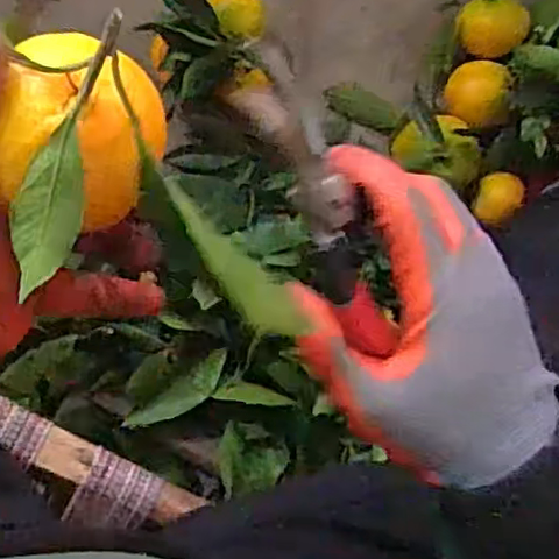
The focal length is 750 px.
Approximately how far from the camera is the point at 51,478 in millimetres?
476

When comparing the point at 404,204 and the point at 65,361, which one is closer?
the point at 404,204

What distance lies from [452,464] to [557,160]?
0.433m

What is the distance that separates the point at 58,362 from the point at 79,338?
26 millimetres

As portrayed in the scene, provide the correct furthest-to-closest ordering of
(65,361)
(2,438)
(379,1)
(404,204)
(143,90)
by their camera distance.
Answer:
(379,1), (65,361), (2,438), (404,204), (143,90)

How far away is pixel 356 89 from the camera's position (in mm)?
728

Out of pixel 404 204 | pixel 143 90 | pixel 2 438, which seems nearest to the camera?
pixel 143 90

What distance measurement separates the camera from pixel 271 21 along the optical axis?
27.95 inches

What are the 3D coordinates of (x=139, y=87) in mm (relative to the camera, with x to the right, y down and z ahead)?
(-49, -67, 253)

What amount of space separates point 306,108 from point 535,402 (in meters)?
0.500

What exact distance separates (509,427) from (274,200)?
12.3 centimetres

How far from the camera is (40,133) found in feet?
0.745

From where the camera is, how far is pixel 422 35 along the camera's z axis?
731 mm

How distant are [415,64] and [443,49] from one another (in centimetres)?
3.0

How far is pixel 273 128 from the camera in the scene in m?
0.245

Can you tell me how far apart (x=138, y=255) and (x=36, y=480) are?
255mm

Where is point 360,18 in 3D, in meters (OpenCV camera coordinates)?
(0.081, -0.261, 0.730)

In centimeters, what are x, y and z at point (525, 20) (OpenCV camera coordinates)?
(22.8, -24.1, 69.3)

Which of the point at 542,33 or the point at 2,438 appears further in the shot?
the point at 542,33

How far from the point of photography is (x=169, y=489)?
49.6 cm

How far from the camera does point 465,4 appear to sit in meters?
0.723

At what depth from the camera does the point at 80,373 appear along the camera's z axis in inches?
24.82

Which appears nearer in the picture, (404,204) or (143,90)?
(143,90)
